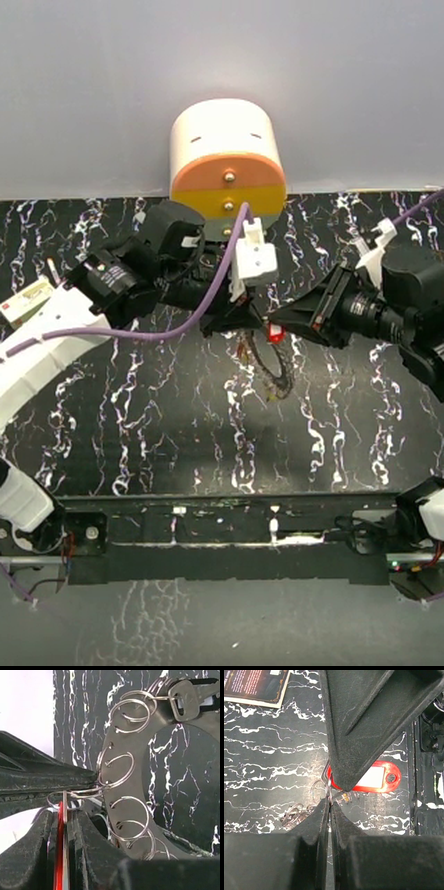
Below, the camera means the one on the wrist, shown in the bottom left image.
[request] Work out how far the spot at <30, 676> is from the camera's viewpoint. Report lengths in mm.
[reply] Approximately 773 millimeters.
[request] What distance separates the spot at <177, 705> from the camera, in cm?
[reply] Approximately 18.5 centimeters.
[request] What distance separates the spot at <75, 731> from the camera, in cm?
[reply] Approximately 72.2 centimeters.
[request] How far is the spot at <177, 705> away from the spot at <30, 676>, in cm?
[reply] Approximately 67.4 centimeters.
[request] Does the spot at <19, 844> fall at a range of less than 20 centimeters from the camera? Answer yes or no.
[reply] Yes.
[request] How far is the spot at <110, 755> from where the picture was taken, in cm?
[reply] Approximately 17.9 centimeters.
